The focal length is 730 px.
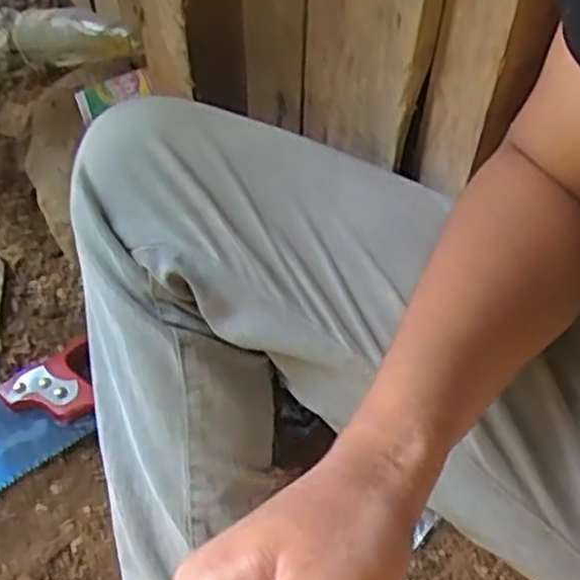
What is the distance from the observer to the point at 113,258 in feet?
1.395

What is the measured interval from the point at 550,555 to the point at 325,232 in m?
0.214

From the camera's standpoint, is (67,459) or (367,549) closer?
(367,549)

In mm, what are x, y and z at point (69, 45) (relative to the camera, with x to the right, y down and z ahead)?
(-241, -265, 845)

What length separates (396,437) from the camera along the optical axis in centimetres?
26.0

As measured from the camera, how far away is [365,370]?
39.0 centimetres

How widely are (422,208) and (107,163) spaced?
186 millimetres

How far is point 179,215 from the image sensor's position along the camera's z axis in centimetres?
41.6

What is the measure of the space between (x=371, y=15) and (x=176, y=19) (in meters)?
0.211

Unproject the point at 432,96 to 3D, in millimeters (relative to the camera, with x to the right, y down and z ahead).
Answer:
(86, -114, 451)

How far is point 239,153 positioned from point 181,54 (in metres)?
0.234

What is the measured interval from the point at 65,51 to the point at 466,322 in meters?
0.704

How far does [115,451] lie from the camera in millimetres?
481

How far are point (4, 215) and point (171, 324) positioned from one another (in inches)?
16.96

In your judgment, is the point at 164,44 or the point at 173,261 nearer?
the point at 173,261

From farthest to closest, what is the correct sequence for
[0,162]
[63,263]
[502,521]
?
[0,162] > [63,263] > [502,521]

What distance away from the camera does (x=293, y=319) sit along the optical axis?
1.320 ft

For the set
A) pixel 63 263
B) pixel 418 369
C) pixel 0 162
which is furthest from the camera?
pixel 0 162

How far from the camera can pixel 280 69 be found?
0.583 meters

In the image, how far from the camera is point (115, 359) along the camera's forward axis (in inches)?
18.46

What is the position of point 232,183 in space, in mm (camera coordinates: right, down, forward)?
(-32, -58, 415)

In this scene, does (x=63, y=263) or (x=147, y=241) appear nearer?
(x=147, y=241)

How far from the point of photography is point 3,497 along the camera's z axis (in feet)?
2.057
